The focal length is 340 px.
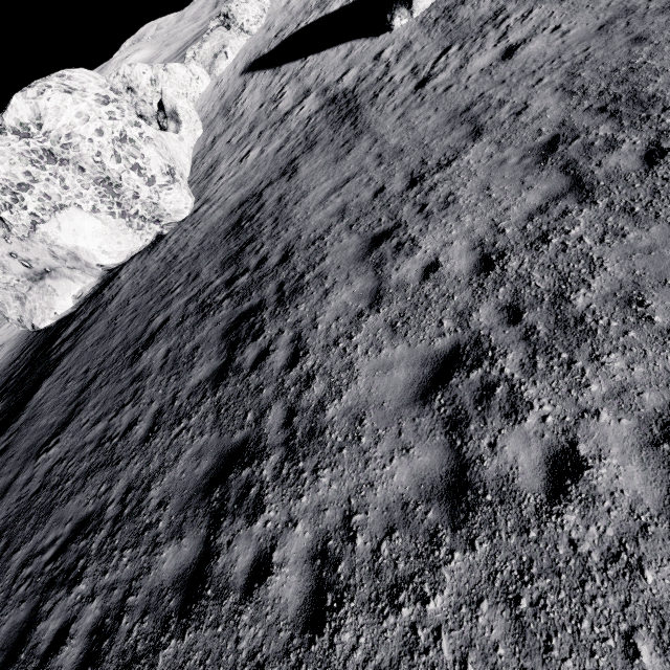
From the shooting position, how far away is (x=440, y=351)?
17.7ft

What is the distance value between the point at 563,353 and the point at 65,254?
20.2m

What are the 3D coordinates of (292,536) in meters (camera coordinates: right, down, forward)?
(-0.60, 2.83, 4.71)

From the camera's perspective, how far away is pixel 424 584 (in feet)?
12.1

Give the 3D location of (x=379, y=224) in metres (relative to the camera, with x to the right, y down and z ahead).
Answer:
(1.14, -2.83, 8.59)

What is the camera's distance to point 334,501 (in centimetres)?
472

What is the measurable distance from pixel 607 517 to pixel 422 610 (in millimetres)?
2105

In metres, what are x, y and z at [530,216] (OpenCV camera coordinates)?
(3.66, -2.23, 6.29)

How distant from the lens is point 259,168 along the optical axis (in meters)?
16.6

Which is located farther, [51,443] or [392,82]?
[392,82]

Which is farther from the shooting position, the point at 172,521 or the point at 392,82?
the point at 392,82

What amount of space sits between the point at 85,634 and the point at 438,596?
5805 mm

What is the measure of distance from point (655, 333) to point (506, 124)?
7118 mm

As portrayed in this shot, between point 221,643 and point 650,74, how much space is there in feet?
42.4

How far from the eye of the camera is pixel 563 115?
773cm

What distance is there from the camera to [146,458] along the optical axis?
7.46 metres

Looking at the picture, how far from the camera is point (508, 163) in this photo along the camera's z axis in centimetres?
760

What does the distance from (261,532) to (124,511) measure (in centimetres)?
366

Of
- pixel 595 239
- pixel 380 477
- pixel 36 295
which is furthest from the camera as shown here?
pixel 36 295

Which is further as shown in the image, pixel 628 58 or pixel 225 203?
pixel 225 203

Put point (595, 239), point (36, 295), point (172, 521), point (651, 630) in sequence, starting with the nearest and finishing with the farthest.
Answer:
point (651, 630)
point (595, 239)
point (172, 521)
point (36, 295)

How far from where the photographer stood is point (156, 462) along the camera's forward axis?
7.19 meters

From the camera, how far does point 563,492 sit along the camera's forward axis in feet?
11.8
